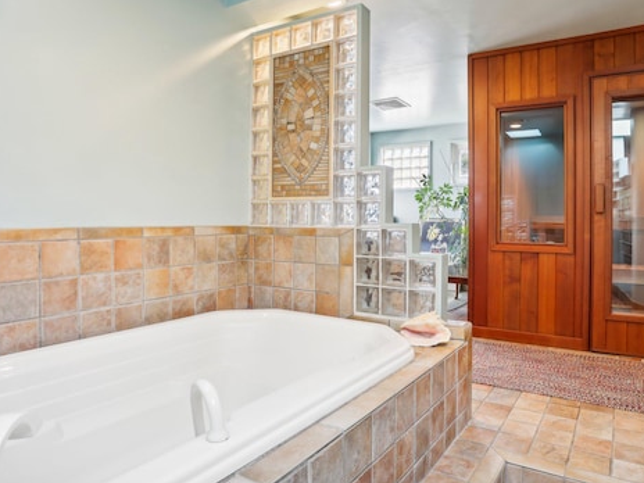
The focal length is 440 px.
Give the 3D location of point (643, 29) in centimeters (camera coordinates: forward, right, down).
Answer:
(273, 218, -144)

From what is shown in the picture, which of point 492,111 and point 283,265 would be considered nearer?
point 283,265

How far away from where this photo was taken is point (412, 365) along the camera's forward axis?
158 centimetres

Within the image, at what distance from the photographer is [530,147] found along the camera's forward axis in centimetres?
323

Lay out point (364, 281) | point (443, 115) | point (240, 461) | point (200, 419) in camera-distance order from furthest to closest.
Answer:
point (443, 115), point (364, 281), point (200, 419), point (240, 461)

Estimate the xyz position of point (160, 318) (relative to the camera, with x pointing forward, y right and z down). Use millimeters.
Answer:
(2278, -793, 379)

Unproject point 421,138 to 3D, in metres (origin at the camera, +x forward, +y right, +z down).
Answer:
(6.28, 1.47, -1.53)

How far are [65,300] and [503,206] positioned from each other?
115 inches

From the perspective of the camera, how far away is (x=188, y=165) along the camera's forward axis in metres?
2.41

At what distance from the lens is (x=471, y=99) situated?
3.44 m

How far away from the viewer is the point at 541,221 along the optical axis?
10.5 ft

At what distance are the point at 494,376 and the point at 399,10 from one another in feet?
7.89

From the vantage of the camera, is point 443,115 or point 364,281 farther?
point 443,115

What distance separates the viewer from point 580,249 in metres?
3.00

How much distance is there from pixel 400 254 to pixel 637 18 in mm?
2285

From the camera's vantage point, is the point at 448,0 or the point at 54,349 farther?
the point at 448,0

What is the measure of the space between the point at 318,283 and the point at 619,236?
216cm

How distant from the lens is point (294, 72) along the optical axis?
2598 mm

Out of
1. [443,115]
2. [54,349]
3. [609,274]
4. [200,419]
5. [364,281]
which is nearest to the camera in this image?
[200,419]

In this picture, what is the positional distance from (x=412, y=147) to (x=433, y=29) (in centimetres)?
340

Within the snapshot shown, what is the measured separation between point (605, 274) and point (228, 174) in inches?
104

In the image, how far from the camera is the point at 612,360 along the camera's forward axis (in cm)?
278

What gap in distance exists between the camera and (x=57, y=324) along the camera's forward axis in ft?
6.24
